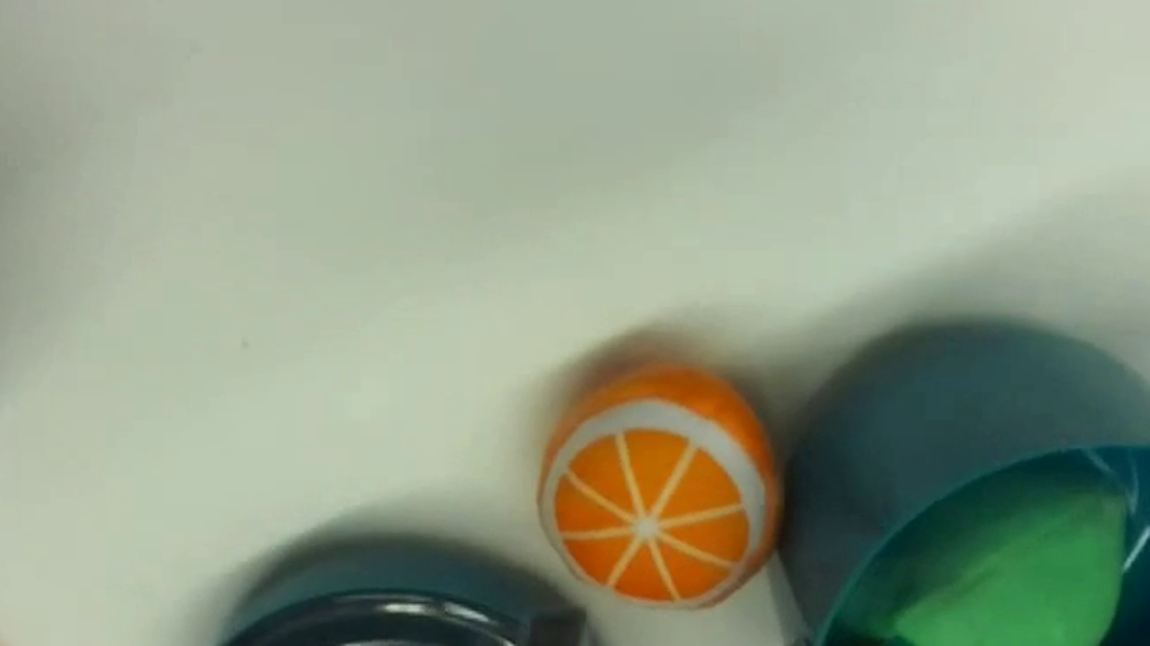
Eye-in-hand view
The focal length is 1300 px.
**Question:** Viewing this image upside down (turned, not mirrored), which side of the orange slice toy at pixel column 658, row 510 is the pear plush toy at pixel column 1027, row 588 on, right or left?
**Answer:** Left.

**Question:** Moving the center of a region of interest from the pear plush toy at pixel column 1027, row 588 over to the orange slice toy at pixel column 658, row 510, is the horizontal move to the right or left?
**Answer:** Left.

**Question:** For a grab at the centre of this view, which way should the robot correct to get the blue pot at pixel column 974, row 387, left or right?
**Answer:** Right.

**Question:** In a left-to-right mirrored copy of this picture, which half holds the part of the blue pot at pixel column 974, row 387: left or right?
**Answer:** Left.

